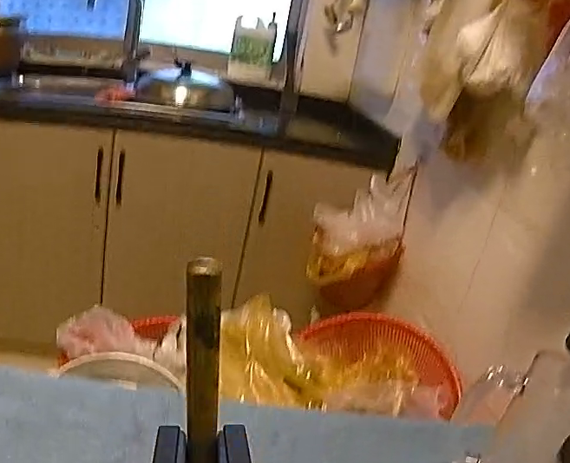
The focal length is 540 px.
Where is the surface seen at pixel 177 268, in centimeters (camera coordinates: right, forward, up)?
(-28.8, 140.9, -9.8)

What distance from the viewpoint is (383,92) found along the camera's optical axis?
1.467 m

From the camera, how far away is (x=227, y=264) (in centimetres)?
142.7

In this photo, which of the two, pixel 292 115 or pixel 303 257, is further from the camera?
pixel 292 115

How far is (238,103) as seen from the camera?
1.497 m

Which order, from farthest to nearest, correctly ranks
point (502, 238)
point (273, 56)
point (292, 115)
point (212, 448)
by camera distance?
1. point (273, 56)
2. point (292, 115)
3. point (502, 238)
4. point (212, 448)

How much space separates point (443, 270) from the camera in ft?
3.390

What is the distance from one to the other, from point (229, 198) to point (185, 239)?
16.2 cm

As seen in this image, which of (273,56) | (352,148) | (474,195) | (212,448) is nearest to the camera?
(212,448)

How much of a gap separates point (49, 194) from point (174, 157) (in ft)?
1.116

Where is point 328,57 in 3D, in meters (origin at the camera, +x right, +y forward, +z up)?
(0.160, 1.763, 0.596)

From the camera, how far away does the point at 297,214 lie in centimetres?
139.2

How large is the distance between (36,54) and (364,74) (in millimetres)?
1121

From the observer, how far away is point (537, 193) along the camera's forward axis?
2.532 feet

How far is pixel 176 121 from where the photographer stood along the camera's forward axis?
1265 mm

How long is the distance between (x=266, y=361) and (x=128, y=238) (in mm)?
733

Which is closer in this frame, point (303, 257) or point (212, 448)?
point (212, 448)

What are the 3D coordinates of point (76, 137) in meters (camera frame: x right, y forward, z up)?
(-0.502, 1.231, 0.243)

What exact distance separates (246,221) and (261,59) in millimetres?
686

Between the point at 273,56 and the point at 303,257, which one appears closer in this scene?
the point at 303,257

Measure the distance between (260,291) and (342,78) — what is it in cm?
81.2

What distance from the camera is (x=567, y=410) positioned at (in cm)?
36.2

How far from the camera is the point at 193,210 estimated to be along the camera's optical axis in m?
1.350
